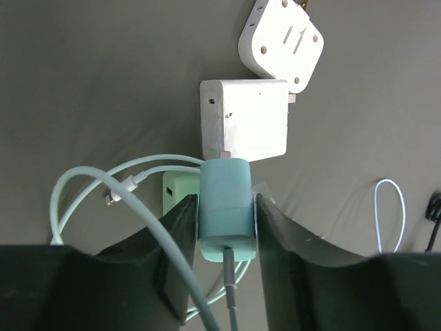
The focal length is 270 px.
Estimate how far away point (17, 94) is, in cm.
12.7
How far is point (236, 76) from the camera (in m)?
0.19
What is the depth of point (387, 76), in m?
0.30
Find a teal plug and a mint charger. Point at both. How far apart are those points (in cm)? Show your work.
Teal plug: pixel (227, 207), depth: about 12.7 cm
Mint charger: pixel (175, 189), depth: about 16.4 cm
Difference in the image plane: about 3.1 cm
Depth difference = 16.4 - 12.7 = 3.7 cm
Straight-line distance = sqrt(difference in the image plane^2 + depth difference^2) = sqrt(3.1^2 + 3.7^2) = 4.8 cm
